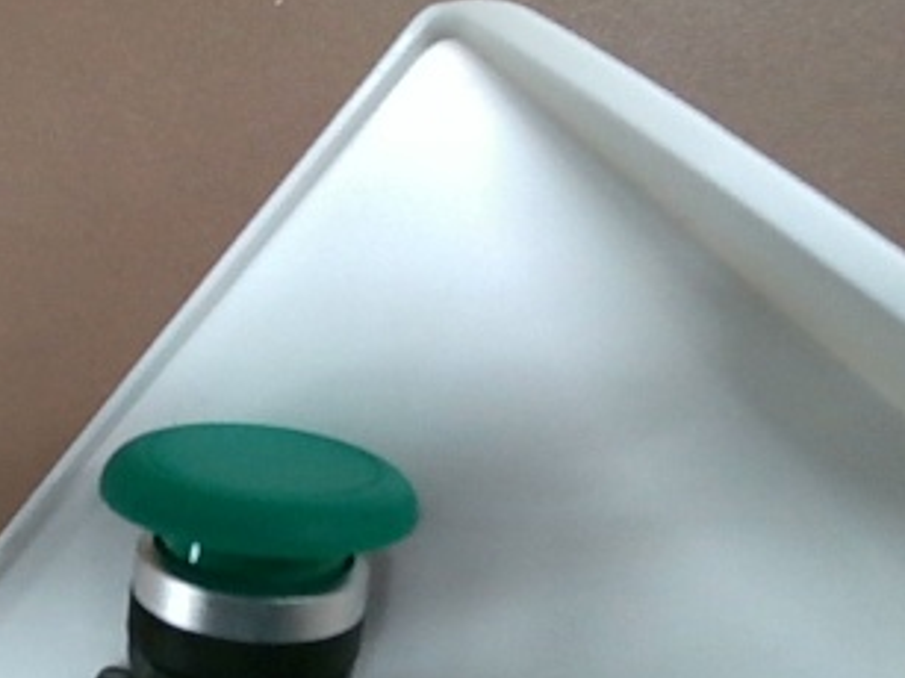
Along the camera's viewing axis, the green-capped button is 0.14 m out.
Lengthwise, the green-capped button comes in at around 0.04 m.
